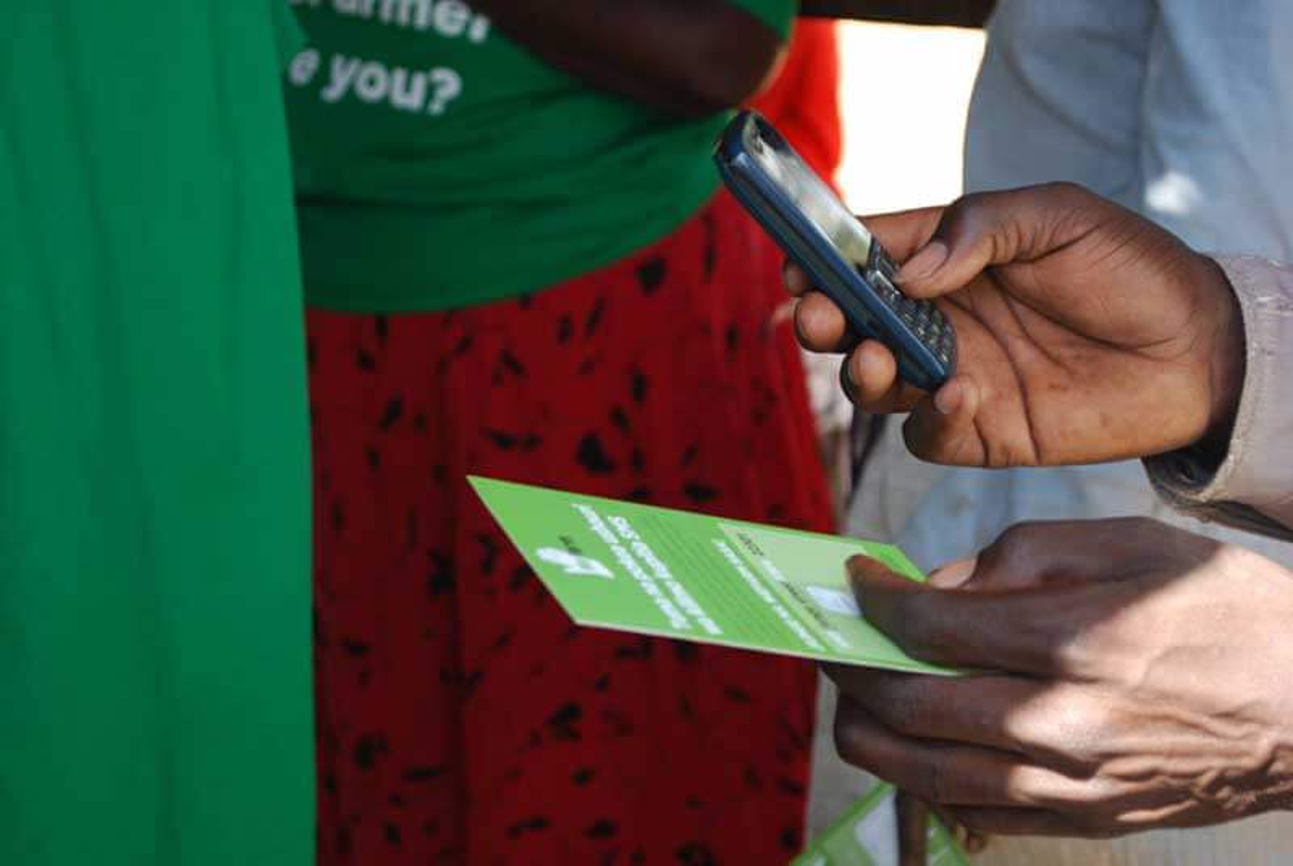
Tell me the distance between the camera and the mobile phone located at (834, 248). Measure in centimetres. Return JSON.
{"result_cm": 91.3}
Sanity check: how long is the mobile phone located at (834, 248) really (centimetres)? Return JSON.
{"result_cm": 10.3}
